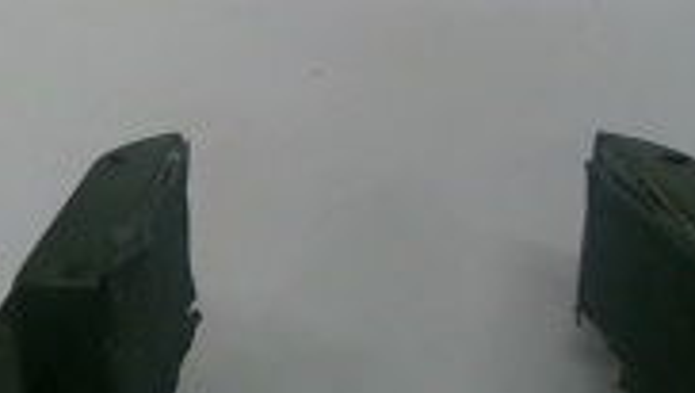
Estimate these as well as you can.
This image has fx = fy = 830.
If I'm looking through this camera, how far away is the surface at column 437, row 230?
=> approximately 0.129 m
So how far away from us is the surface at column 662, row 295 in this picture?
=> approximately 0.080 m
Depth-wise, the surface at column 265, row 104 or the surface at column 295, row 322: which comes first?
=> the surface at column 295, row 322
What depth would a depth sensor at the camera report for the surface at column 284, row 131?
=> approximately 0.143 m
